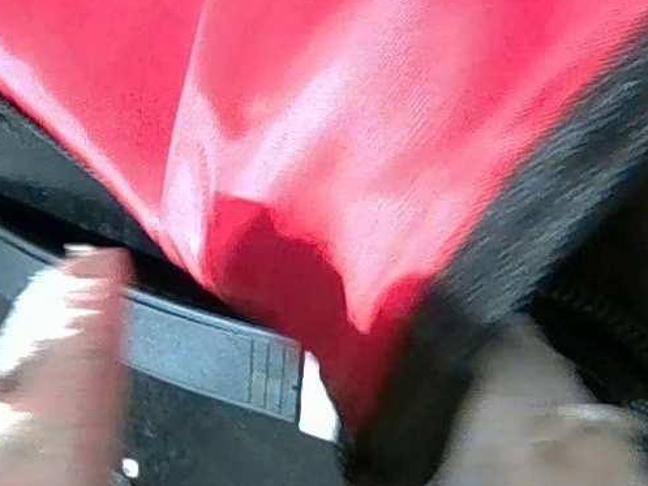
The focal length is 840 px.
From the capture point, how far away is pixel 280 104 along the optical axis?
158mm

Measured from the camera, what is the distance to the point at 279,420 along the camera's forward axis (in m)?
0.203

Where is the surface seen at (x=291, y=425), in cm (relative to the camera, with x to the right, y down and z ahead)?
(-0.8, 4.4, 20.1)

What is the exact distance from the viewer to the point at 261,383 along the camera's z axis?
195mm

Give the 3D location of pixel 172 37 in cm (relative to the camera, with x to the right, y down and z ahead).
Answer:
(-3.1, -4.1, 17.1)

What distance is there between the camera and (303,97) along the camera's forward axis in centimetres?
15.5

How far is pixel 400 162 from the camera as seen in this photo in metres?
0.143

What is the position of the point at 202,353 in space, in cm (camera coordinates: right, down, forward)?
(-2.9, 2.7, 19.7)

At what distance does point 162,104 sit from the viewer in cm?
17.2

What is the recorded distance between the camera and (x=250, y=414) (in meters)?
0.208

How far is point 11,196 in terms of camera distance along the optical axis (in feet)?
0.807

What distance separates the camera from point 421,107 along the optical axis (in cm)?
14.4
